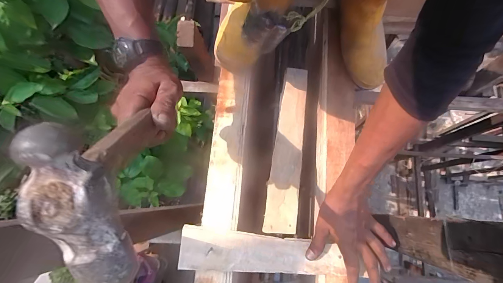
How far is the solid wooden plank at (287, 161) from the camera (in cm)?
54.4
